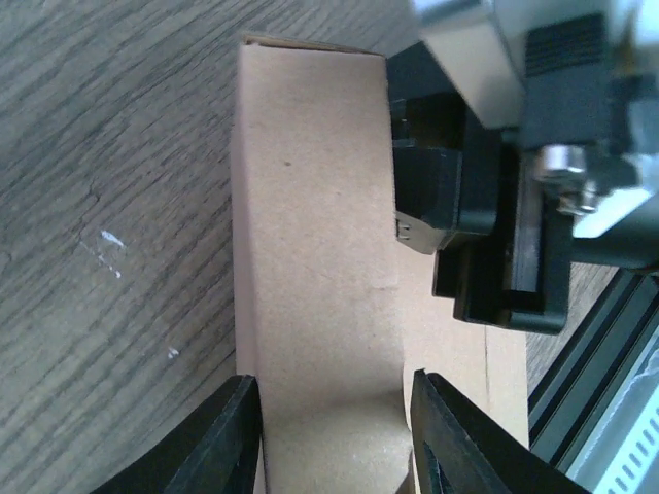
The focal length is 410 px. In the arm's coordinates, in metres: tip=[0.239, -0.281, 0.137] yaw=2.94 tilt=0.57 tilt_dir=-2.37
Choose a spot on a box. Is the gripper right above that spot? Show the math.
Box: at (340, 318)
Where the gripper would land: (336, 397)
Gap right in the picture ≈ -0.006 m
Gap up in the picture ≈ 0.021 m
Picture right, in the arm's axes = (cos(yaw), sin(yaw)) = (cos(2.94), sin(2.94)) = (-0.980, 0.200)
Picture up, in the arm's axes = (-sin(yaw), cos(yaw)) = (-0.200, -0.980)
Move = gap right × picture right + gap up × picture up = -0.006 × (-0.980, 0.200) + 0.021 × (-0.200, -0.980) = (0.002, -0.022) m
Target = tip + move = (0.239, -0.281) + (0.002, -0.022) = (0.241, -0.303) m
Length of the move = √(0.002² + (-0.022)²) = 0.022 m
Lined up (within 0.02 m)? 0.022 ≥ 0.02, so no
